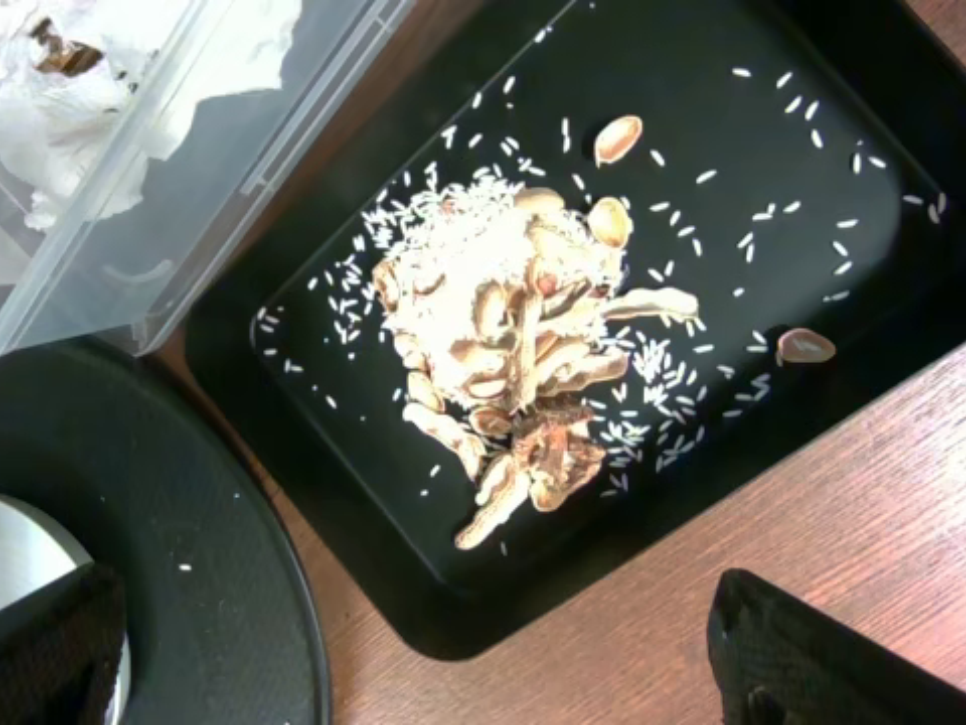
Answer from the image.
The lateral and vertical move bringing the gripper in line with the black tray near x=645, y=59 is 8.7 centimeters to the right and 7.3 centimeters up.
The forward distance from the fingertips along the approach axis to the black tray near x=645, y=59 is 20.0 centimeters.
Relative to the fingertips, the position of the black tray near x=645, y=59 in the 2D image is higher.
